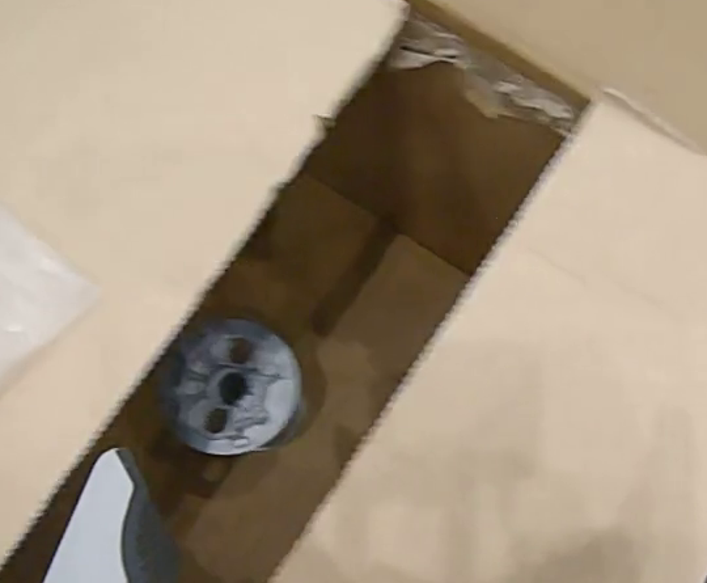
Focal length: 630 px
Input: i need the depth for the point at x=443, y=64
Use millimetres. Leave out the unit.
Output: 226
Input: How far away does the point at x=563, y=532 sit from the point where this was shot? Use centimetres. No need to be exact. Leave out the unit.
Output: 16
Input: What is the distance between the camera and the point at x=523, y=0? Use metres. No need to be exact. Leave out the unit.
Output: 0.21
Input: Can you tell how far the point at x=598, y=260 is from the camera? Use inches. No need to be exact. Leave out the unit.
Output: 7
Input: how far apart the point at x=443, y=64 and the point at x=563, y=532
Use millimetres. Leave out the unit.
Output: 160
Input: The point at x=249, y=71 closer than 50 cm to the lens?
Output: Yep.
